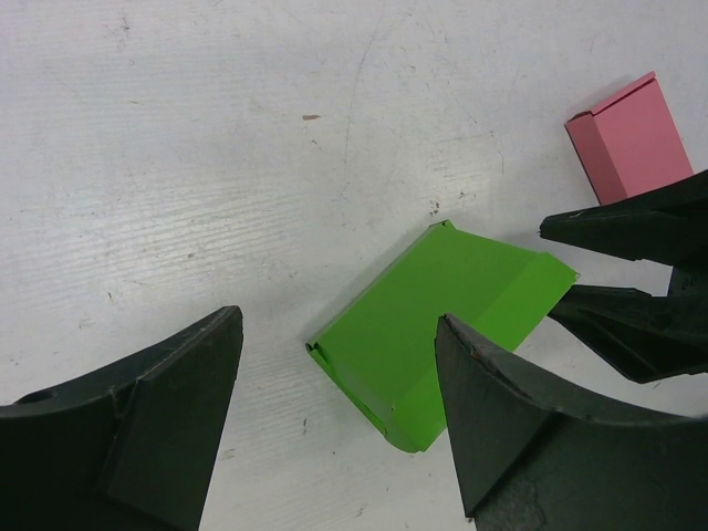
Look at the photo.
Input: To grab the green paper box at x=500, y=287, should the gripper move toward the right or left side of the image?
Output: right
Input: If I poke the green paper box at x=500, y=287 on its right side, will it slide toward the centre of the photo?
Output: yes
